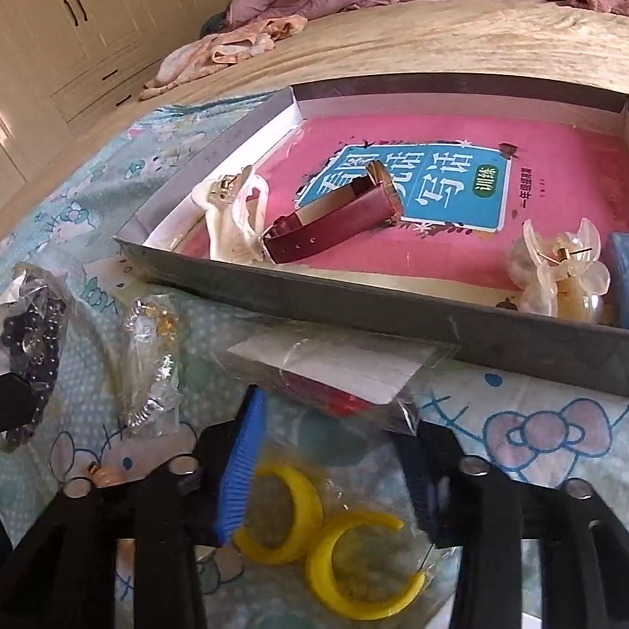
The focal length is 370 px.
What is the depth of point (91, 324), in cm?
19.9
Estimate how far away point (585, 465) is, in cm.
9.0
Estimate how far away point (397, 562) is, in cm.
9.4
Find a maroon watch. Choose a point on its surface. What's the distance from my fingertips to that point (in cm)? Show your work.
Where the fingertips would meet: at (330, 406), depth ≈ 12.9 cm
Maroon watch: at (368, 203), depth ≈ 15.9 cm
Forward = object depth − fingertip depth = 15.9 − 12.9 = 3.0 cm
Right of the fingertips ≈ 1.7 cm
Down from the fingertips ≈ -8.2 cm
Straight-line distance = √(forward² + right² + down²) = √(3.0² + 1.7² + (-8.2)²) = 8.9 cm
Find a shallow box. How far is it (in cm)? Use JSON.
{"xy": [569, 130], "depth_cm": 20.6}
